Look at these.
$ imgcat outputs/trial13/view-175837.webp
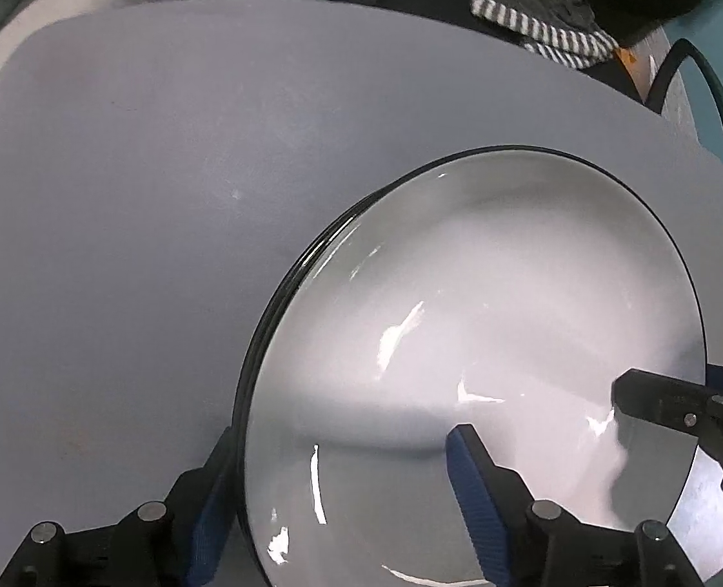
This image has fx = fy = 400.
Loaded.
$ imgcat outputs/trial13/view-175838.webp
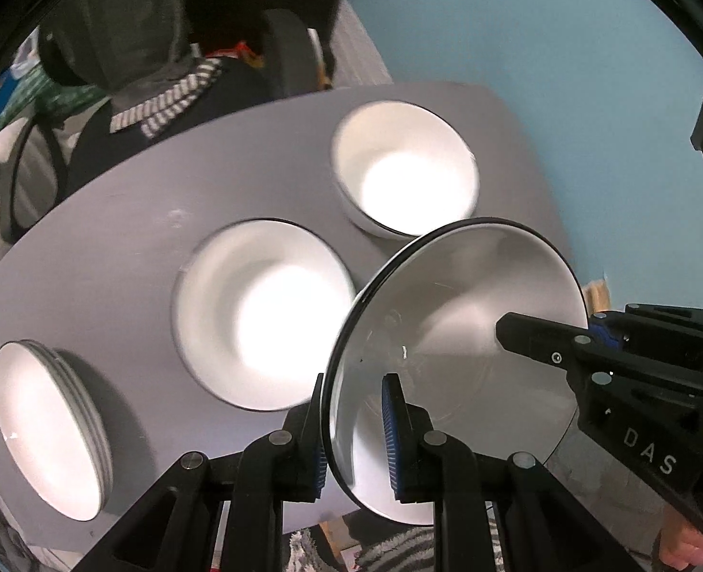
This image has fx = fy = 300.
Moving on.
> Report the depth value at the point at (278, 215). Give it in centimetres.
About 22.2 cm
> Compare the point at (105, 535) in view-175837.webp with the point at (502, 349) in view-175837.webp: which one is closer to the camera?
The point at (105, 535) in view-175837.webp
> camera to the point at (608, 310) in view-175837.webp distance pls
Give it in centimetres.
About 14.1 cm
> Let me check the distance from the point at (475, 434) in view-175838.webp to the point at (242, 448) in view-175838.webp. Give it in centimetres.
About 17.2 cm
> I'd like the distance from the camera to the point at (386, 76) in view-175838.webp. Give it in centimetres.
About 58.0 cm
